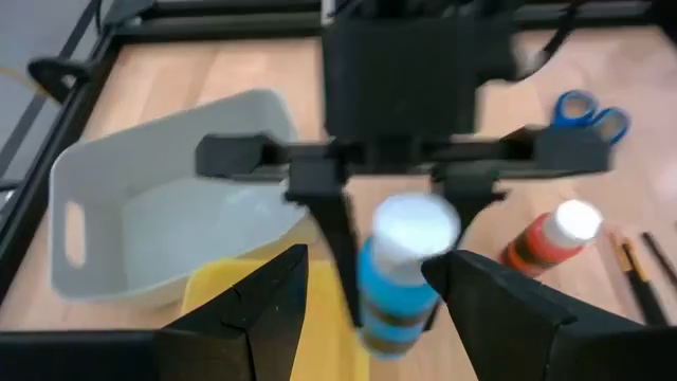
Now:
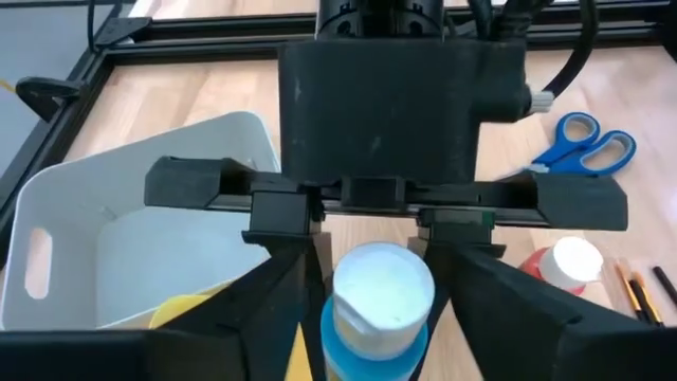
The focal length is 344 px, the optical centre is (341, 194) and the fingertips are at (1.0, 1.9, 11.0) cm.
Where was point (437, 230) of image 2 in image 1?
[449, 182]
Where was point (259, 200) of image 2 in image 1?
[296, 165]
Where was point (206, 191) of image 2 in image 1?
[250, 160]
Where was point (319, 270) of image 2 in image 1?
[347, 225]
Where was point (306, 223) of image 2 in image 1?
[335, 184]
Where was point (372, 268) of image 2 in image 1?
[406, 210]
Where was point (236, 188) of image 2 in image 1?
[272, 158]
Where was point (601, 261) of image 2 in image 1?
[598, 221]
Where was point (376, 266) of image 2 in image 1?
[409, 208]
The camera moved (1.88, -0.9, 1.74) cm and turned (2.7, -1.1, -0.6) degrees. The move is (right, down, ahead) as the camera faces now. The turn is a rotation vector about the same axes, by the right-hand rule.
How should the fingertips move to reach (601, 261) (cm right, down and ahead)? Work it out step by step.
Match in image 1: (598, 221)
Lens distortion: small, but the parallax is too slight for a reliable depth
Depth by eye: about 18.9 cm
Right of the camera: about 14.5 cm
Down from the camera: about 3.8 cm
Offset = (right, down, depth) - fingertips = (14.5, 3.8, 18.9) - (1.0, 1.9, 11.0) = (13.5, 1.9, 7.9) cm
Between the fingers? no
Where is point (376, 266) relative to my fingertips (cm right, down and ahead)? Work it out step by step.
Match in image 1: (409, 208)
Lens distortion: small
With the camera's turn undone = (409, 208) rotated by (-2.7, 1.1, 0.6) degrees = (416, 225)
Disparity in y = 225 - 266 = -41 px
Pixels from centre = 225 - 194 = 31 px
Depth = (focal length * move down - pixels from centre * move ahead) / disparity = (344 * (-0.9) - 31 * 1.74) / (-41) = (-309.6 - 53.94) / (-41) = -363.54 / (-41) = 8.9 cm
Right of the camera = (x - centre x) * depth / focal length = (376 - 341) * 8.9 / 344 = 0.9 cm
Down from the camera = (y - centre y) * depth / focal length = (266 - 194) * 8.9 / 344 = 1.9 cm
Offset = (right, down, depth) - fingertips = (0.9, 1.9, 8.9) - (1.0, 1.9, 11.0) = (-0.1, 0.0, -2.1) cm
Between the fingers? yes
